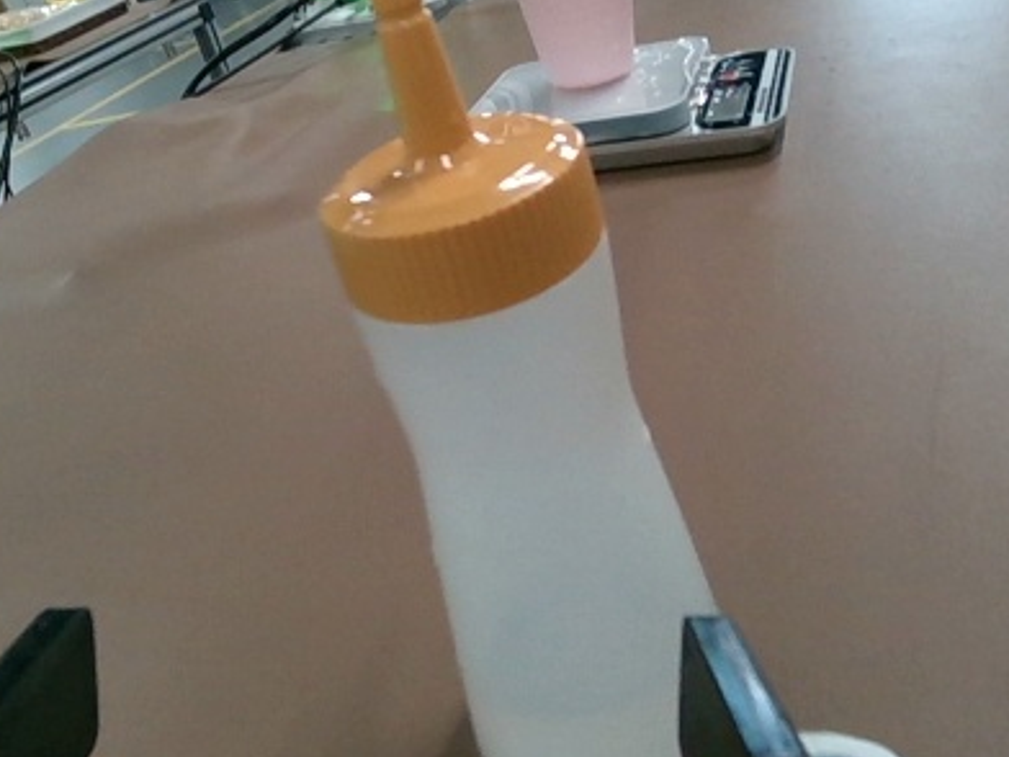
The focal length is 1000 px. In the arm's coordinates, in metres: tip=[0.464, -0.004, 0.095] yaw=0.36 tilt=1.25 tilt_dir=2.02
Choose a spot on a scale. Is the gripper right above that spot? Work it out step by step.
Scale: at (675, 104)
Where the gripper would land: below the image
Gap right in the image ≈ 0.124 m
Gap up in the image ≈ 0.425 m
Image right, in the arm's axes = (cos(yaw), sin(yaw)) = (cos(0.36), sin(0.36)) = (0.936, 0.352)
Image up, in the arm's axes = (-sin(yaw), cos(yaw)) = (-0.352, 0.936)
Move = gap right × image right + gap up × image up = 0.124 × (0.936, 0.352) + 0.425 × (-0.352, 0.936) = (-0.034, 0.441) m
Target = tip + move = (0.464, -0.004) + (-0.034, 0.441) = (0.430, 0.437) m
Length of the move = √((-0.034)² + 0.441²) = 0.442 m
Lined up (within 0.02 m)? 0.442 ≥ 0.02, so no
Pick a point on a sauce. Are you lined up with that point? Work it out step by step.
Sauce: at (508, 500)
Where the gripper would land: below the image
Gap right in the image ≈ 0.020 m
Gap up in the image ≈ 0.034 m
Image right, in the arm's axes = (cos(yaw), sin(yaw)) = (cos(0.36), sin(0.36)) = (0.936, 0.352)
Image up, in the arm's axes = (-sin(yaw), cos(yaw)) = (-0.352, 0.936)
Move = gap right × image right + gap up × image up = 0.020 × (0.936, 0.352) + 0.034 × (-0.352, 0.936) = (0.007, 0.039) m
Target = tip + move = (0.464, -0.004) + (0.007, 0.039) = (0.471, 0.035) m
Length of the move = √(0.007² + 0.039²) = 0.040 m
Lined up (within 0.02 m)? 0.040 ≥ 0.02, so no
